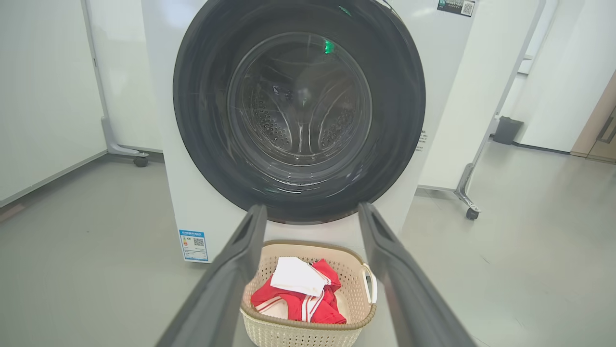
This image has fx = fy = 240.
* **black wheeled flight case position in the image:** Not visible.
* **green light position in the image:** <328, 47>
